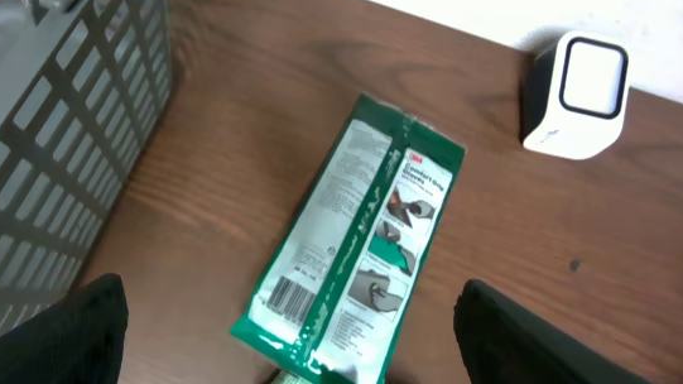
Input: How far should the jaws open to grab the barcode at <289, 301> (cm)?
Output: Maybe 3.6 centimetres.
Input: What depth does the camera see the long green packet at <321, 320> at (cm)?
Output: It's about 36.1 centimetres away.
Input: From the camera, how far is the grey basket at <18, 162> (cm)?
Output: Approximately 19.2 centimetres.
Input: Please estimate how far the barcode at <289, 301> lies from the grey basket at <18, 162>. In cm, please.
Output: I'd say 24.7 centimetres.
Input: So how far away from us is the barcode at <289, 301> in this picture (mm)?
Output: That's 363 millimetres.
